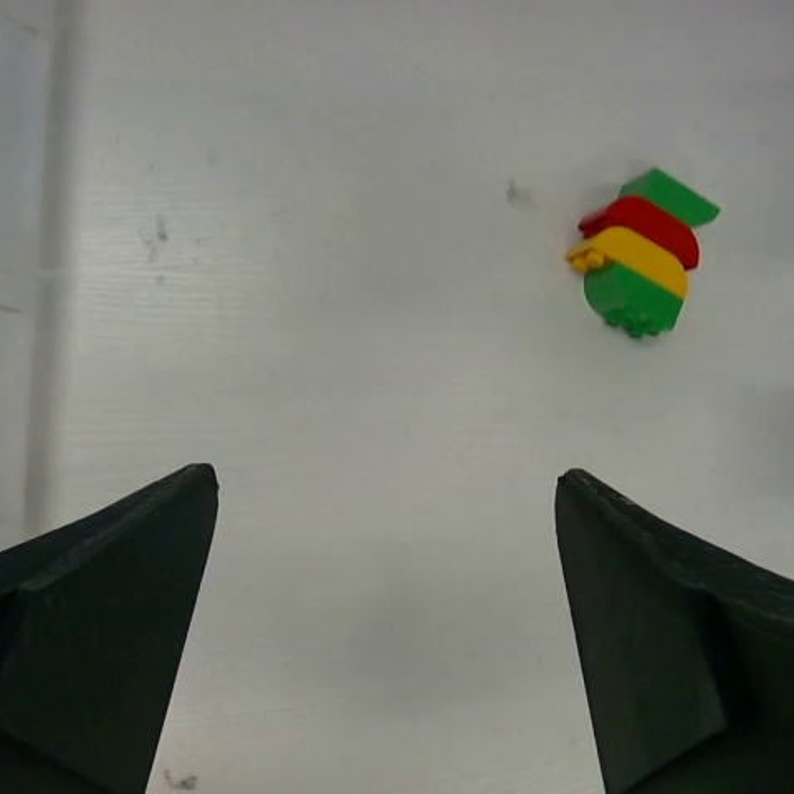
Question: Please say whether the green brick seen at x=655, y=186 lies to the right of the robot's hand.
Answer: Yes.

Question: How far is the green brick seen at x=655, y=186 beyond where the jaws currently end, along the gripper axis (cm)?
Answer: 23.5

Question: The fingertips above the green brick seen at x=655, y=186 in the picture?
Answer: No.

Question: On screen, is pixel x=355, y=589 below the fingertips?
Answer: Yes.

